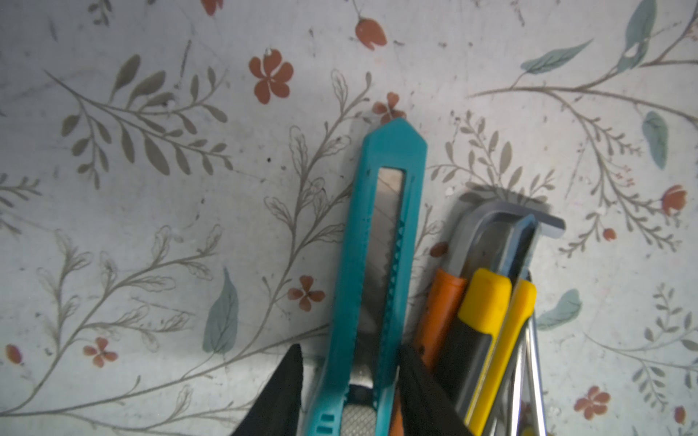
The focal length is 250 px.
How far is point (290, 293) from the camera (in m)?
0.102
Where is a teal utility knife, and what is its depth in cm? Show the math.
Pixel: (352, 402)
Opposite edges: (337, 274), (408, 285)
Apparent size = sqrt((408 - 337)^2 + (285 - 274)^2) = 72 px
Real size: about 2.8 cm
Distance = focal length * real size / apparent size = 250 * 2.8 / 72 = 9.7 cm
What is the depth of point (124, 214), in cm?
9.4
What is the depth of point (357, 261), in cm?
9.1
